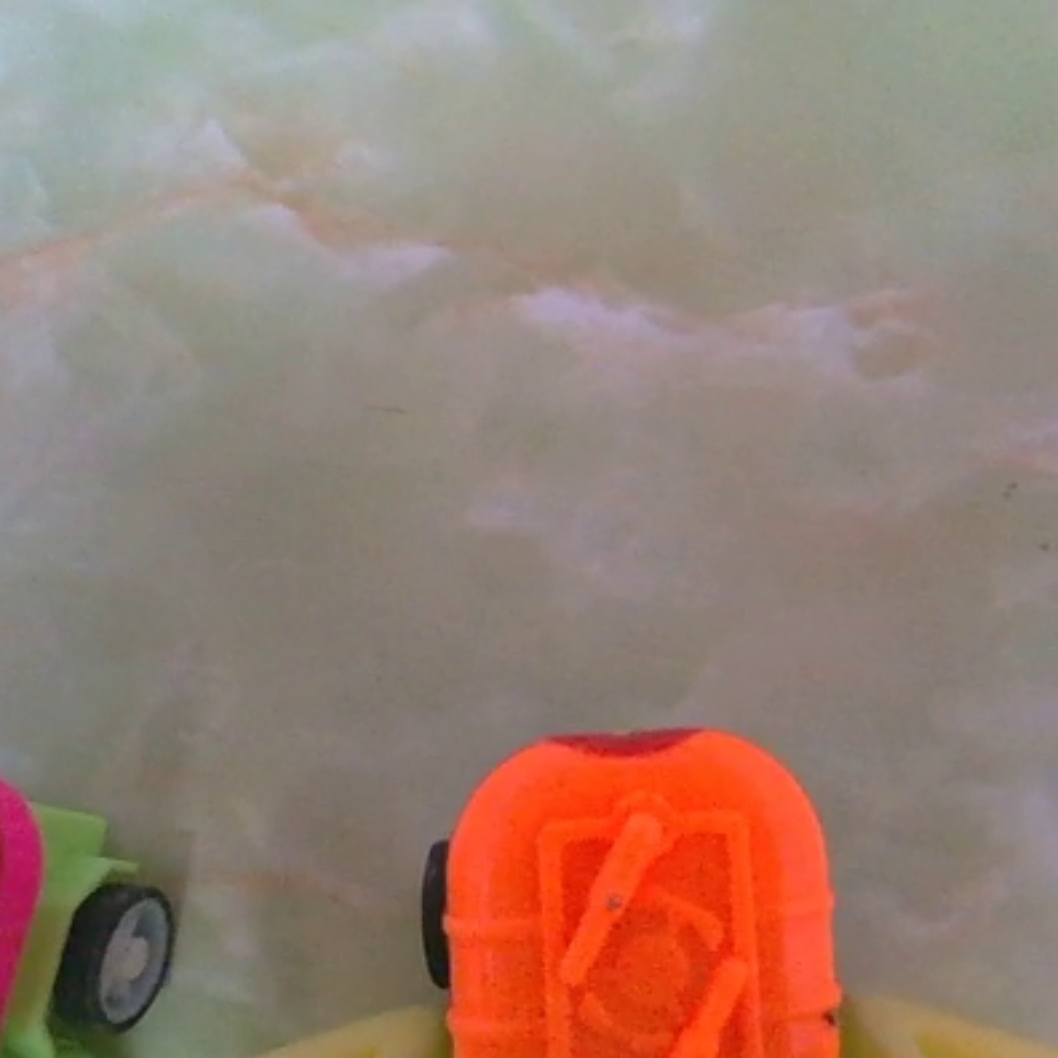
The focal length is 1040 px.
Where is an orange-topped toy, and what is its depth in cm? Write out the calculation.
Location: (639, 901)
Edges: (452, 976), (831, 955)
Size in pixels = √((831 − 452)² + (976 − 955)²) = 380 px
Actual size ≈ 2.4 cm
Depth = focal length × actual size ÷ size in pixels = 1040 × 2.4 ÷ 380 = 6.6 cm
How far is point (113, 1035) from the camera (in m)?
0.098
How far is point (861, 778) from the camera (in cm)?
9.9
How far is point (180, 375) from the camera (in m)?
0.107
